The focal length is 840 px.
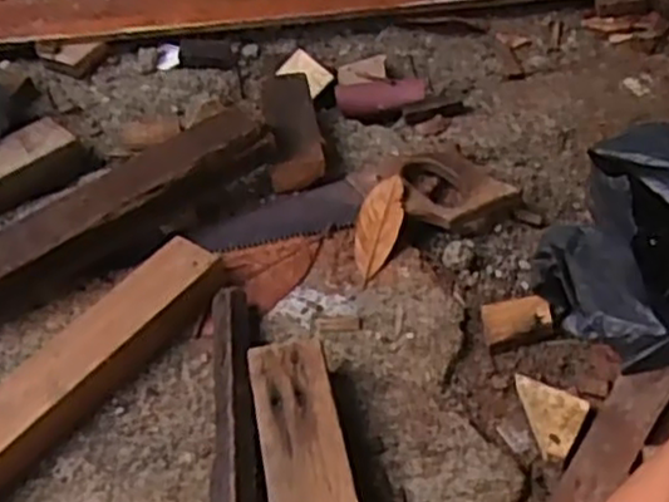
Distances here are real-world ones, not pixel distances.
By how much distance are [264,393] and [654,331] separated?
288mm

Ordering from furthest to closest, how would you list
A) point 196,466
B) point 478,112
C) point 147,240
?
point 478,112
point 147,240
point 196,466

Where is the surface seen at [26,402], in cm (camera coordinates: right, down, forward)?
(-23.8, 11.7, 66.6)

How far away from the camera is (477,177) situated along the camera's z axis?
0.828 metres

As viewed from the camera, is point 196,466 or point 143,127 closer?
point 196,466

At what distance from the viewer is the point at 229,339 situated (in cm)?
70.1

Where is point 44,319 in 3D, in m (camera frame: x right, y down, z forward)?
(-0.260, 0.061, 0.769)

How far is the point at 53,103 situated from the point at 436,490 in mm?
642

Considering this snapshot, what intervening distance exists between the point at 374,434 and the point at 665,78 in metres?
0.538

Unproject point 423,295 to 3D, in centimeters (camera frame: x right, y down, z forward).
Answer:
(8.0, 3.9, 74.5)

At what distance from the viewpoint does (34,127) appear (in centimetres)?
89.1

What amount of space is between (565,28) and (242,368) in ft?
1.947

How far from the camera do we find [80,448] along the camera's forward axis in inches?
26.82

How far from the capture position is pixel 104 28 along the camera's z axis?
3.286ft

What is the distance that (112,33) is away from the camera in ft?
3.269

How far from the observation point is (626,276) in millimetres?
561

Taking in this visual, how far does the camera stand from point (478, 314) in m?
0.747

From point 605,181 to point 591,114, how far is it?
28.0cm

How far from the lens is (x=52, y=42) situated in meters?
1.001

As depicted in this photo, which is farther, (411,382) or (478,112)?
(478,112)

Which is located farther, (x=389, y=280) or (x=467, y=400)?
(x=389, y=280)

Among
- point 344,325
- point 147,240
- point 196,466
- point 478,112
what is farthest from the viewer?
point 478,112

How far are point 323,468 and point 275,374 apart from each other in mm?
87
